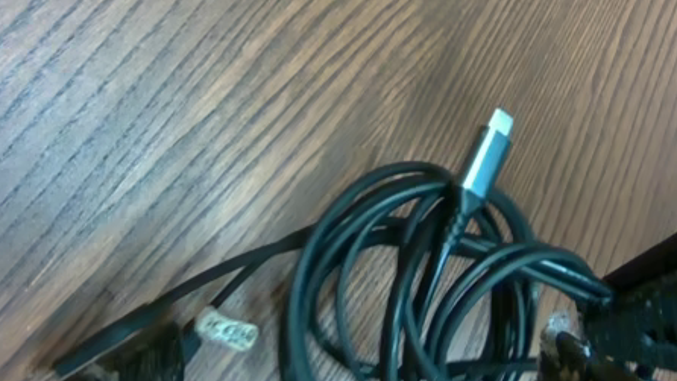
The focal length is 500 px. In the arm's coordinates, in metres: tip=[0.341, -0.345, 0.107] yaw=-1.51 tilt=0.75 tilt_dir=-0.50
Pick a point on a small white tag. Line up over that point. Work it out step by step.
Small white tag: pixel (237, 334)
Spot straight below the gripper: (239, 301)
Gap right in the picture ~ -0.001 m
Gap up in the picture ~ -0.012 m
Picture right, in the arm's axes = (cos(yaw), sin(yaw)) = (cos(-1.51), sin(-1.51)) = (0.061, -0.998)
Picture up, in the arm's axes = (-sin(yaw), cos(yaw)) = (0.998, 0.061)
Move = gap right * picture right + gap up * picture up = -0.001 * (0.061, -0.998) + (-0.012) * (0.998, 0.061) = (-0.012, 0.000) m
Target = tip + move = (0.341, -0.345) + (-0.012, 0.000) = (0.329, -0.345) m
Distance to move = sqrt((-0.012)**2 + 0.000**2) = 0.012 m
Lined up to begin with (within 0.02 m)? 0.012 < 0.02, so yes
